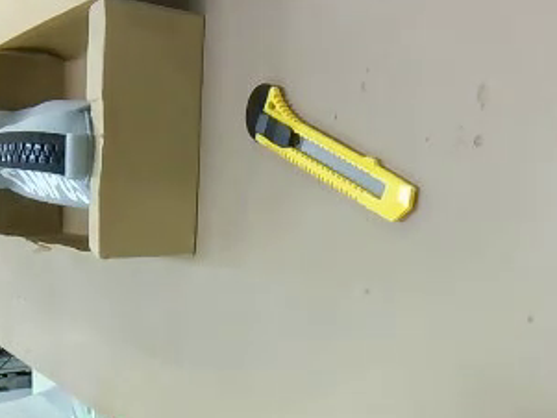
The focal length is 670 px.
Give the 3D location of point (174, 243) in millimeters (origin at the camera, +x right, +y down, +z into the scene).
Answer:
(-76, 25, 487)

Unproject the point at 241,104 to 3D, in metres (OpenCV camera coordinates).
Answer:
(-0.025, -0.073, 0.459)

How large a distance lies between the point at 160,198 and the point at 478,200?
0.238 m

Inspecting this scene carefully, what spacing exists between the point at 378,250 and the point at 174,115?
7.53 inches

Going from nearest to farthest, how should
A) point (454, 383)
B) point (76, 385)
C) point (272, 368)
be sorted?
point (454, 383) < point (272, 368) < point (76, 385)

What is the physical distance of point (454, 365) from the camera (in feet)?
1.084

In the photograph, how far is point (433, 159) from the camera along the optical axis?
1.128ft

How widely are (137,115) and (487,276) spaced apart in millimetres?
263

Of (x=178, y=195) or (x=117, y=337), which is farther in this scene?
(x=117, y=337)

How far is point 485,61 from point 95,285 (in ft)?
1.436

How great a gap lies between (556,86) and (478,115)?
4.5 centimetres

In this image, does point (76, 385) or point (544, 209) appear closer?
point (544, 209)

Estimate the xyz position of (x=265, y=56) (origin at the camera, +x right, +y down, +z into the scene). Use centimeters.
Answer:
(-0.8, -10.2, 44.1)

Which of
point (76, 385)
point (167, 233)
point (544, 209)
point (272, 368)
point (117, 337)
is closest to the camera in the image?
point (544, 209)

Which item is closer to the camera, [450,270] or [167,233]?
[450,270]

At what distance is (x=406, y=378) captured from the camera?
35.3 cm

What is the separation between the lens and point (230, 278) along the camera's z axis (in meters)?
0.468

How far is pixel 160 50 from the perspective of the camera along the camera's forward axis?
0.465 meters

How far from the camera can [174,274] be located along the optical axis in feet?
1.702

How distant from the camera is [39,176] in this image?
474 millimetres

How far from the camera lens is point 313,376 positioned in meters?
0.406

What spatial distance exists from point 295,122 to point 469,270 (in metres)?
0.143

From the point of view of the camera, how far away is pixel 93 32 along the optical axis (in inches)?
17.43
